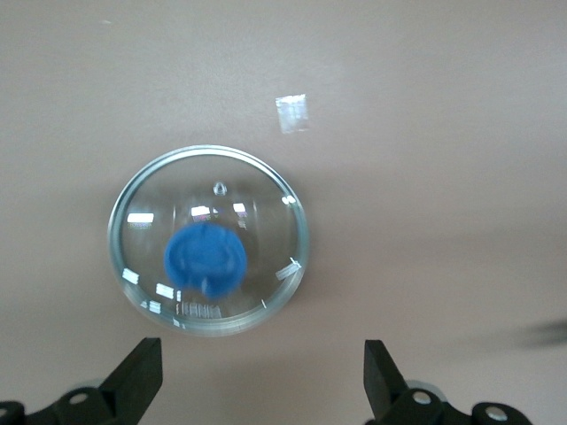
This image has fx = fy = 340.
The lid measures 0.178 m across.
